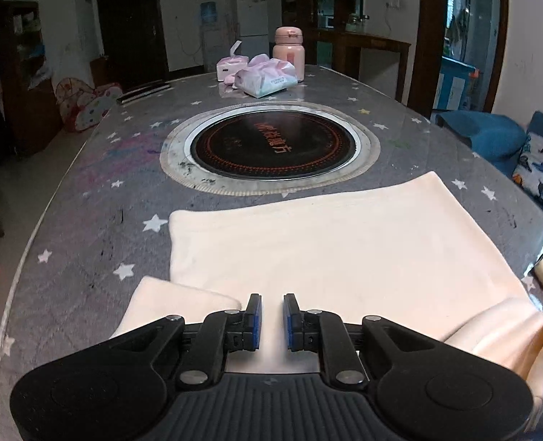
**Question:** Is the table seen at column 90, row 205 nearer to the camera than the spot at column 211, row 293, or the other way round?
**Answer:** The spot at column 211, row 293.

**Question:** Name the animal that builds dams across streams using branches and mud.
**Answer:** The beaver builds dams from branches and mud.

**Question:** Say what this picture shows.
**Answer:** A black gripper is positioned over a cream cloth item lying on a star-patterned tabletop inside a room.

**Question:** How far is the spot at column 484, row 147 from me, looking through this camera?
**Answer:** Approximately 879 mm.

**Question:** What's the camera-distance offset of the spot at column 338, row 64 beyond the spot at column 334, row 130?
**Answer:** Approximately 1446 mm.

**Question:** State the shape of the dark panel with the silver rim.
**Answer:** Round

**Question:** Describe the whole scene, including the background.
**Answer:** A cream piece of fabric, which looks like a garment, is spread out on a table with a dark, star-patterned covering. Behind it are a dark round panel with a silver rim, a pink bottle and a soft pack with a light blue and pink covering, with wooden furniture and doorways further back. Black gripper parts reach in from the bottom edge.

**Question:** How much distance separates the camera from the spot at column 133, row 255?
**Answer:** Approximately 211 mm.

